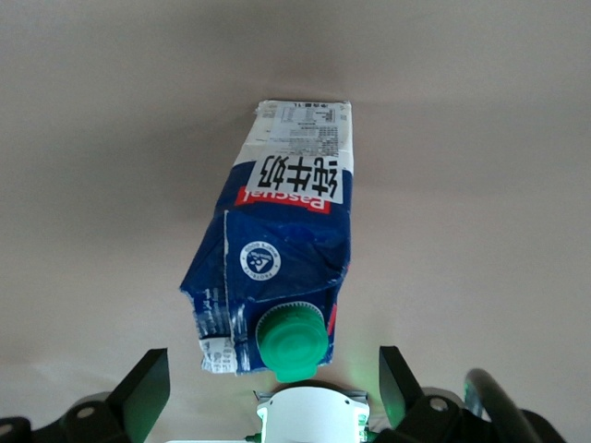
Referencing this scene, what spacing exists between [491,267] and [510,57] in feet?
0.715

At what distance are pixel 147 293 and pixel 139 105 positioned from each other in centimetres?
25.0

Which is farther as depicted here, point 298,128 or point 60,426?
point 298,128

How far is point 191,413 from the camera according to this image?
0.662 meters

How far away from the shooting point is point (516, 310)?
42.5cm

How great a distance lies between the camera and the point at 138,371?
0.418 ft

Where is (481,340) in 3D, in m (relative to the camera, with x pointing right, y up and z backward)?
(0.241, -0.154, -0.464)

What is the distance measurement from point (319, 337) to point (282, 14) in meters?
0.224

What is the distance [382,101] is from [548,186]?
0.575ft

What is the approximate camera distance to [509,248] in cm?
36.8

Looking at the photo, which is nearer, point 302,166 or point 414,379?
point 414,379

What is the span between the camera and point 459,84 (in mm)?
274

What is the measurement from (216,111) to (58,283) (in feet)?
1.100

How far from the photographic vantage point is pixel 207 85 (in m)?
0.290

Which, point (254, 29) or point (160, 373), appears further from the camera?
point (254, 29)

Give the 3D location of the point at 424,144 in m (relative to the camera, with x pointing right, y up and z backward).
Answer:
(0.109, 0.068, -0.306)

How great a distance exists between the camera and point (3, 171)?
35.7 cm

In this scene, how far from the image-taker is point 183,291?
5.61 inches

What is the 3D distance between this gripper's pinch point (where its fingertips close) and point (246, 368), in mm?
15

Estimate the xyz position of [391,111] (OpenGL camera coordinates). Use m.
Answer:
(0.076, 0.091, -0.291)

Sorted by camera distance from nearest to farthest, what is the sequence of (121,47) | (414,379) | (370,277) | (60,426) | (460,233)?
1. (60,426)
2. (414,379)
3. (121,47)
4. (460,233)
5. (370,277)

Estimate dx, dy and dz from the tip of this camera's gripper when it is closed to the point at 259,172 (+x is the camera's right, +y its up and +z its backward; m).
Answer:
(-0.010, 0.087, -0.031)

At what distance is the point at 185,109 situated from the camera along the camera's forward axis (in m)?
0.303

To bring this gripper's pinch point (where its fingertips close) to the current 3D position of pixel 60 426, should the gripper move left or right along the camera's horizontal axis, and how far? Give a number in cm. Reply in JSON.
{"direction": "left", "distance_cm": 5.5}

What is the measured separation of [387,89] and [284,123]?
9.0 centimetres

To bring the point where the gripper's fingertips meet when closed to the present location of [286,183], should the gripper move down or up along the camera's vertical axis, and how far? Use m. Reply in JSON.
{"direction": "up", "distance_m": 0.080}

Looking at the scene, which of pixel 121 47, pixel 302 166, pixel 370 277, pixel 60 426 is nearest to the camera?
pixel 60 426
